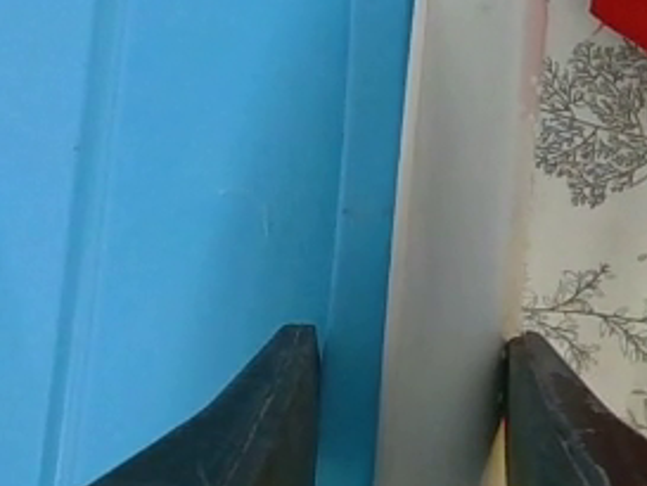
The camera is separated from point [396, 356] by 139 mm.
Point [3, 8] appears at a camera distance of 172 mm.
Checking point [645, 93] against point [212, 77], the one with less depth is point [212, 77].
